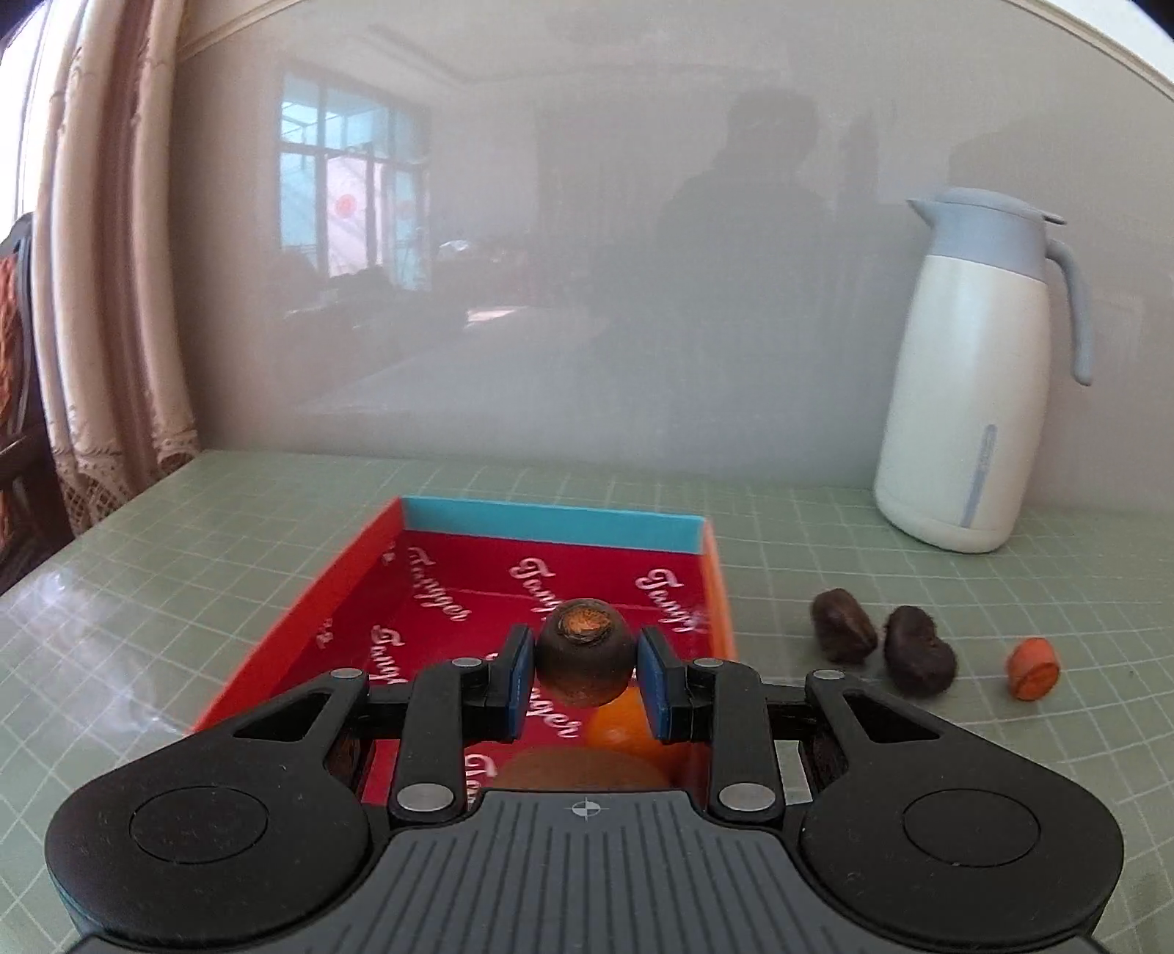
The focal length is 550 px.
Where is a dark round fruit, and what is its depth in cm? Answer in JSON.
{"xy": [582, 650], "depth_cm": 13.1}
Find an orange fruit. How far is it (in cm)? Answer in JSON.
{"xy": [619, 727], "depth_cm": 18.2}
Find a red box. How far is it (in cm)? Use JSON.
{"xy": [309, 610], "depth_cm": 20.3}
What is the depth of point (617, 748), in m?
0.177
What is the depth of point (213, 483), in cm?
43.9
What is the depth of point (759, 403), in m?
0.456
